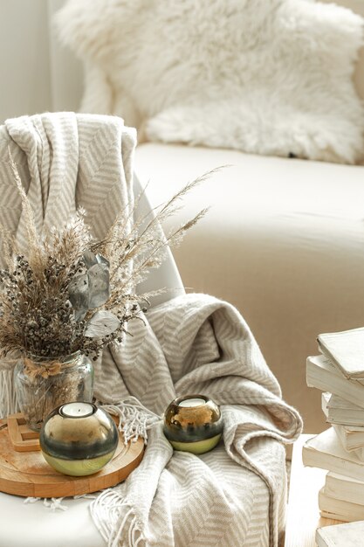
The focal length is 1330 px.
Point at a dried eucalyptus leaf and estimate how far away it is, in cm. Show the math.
Position in the image: (98, 285)
Endpoints: (96, 307), (99, 264)
Size in pixels = √((99 − 96)² + (307 − 264)²) = 43 px
Physical size ≈ 5.4 cm
Depth = focal length × physical size ÷ size in pixels = 1330 × 5.4 ÷ 43 = 167.0 cm
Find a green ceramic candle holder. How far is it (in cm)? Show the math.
Position in the image: (78, 439)
Endpoints: (40, 444), (118, 433)
Size in pixels = √((118 − 40)² + (444 − 433)²) = 79 px
Physical size ≈ 9.8 cm
Depth = focal length × physical size ÷ size in pixels = 1330 × 9.8 ÷ 79 = 165.0 cm
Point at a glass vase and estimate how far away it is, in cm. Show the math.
Position in the image: (51, 384)
Endpoints: (17, 400), (92, 366)
Size in pixels = √((92 − 17)² + (400 − 366)²) = 82 px
Physical size ≈ 10.8 cm
Depth = focal length × physical size ÷ size in pixels = 1330 × 10.8 ÷ 82 = 175.2 cm
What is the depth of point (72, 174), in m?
1.920
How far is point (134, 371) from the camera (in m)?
1.915
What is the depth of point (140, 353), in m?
1.922
